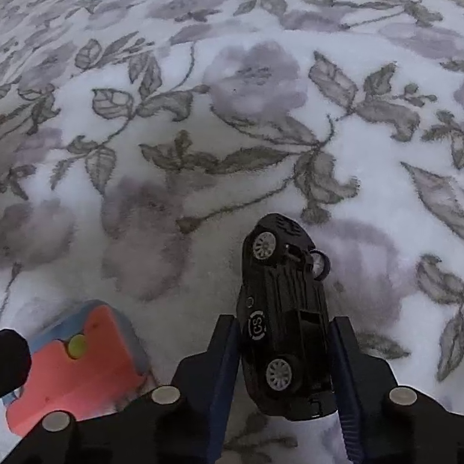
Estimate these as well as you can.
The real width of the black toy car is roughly 3.0 cm.
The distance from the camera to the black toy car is 11.6 cm.
